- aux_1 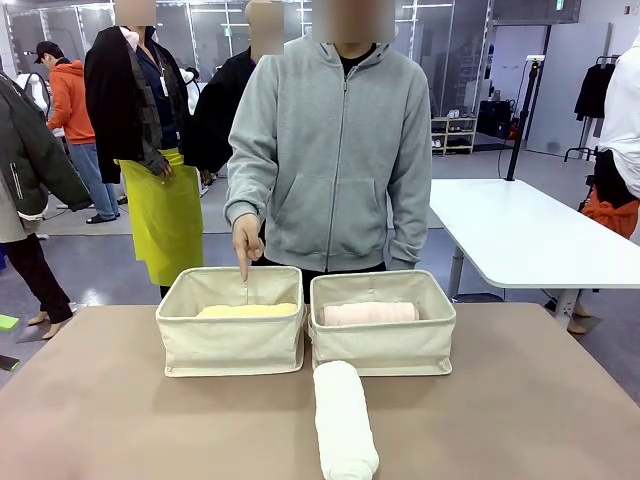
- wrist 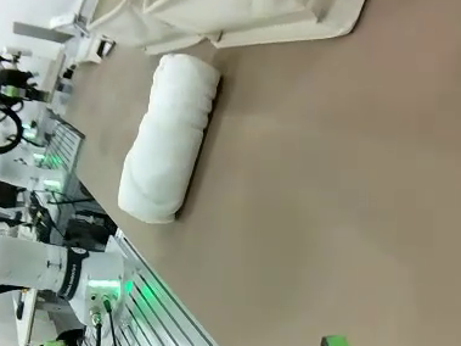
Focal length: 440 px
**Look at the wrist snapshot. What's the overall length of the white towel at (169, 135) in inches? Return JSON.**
{"estimate_in": 8.3}

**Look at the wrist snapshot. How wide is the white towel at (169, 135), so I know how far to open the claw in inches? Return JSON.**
{"estimate_in": 3.2}

